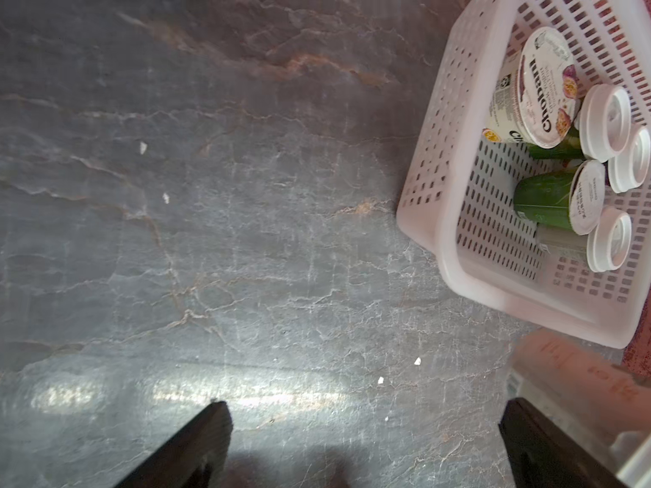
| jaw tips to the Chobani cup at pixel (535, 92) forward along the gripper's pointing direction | 22 centimetres |
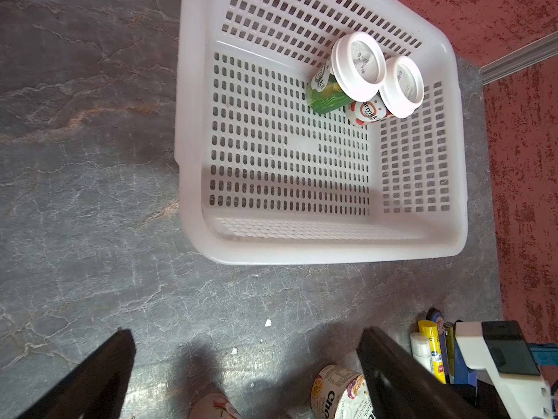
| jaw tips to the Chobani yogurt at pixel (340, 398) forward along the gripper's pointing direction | 8 centimetres |
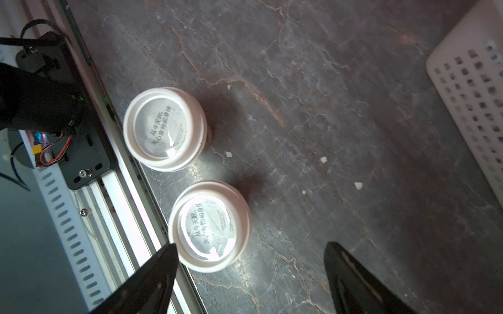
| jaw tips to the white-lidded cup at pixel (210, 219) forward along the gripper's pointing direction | 6 centimetres |
